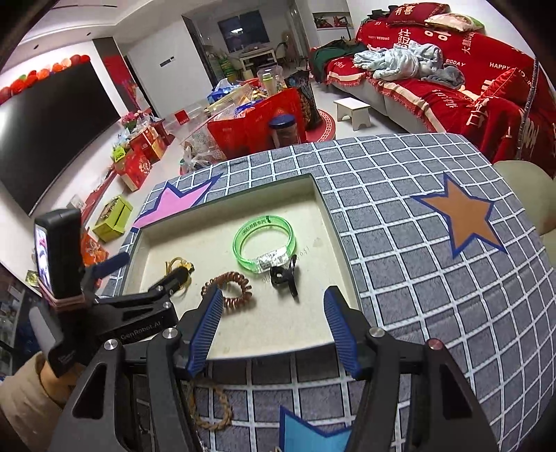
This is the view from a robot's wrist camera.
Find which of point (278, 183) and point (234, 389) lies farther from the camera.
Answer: point (278, 183)
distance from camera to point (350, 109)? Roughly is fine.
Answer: ~128 cm
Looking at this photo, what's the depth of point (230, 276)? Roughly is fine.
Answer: ~22 cm
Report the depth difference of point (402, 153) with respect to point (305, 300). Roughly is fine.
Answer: ~10 cm
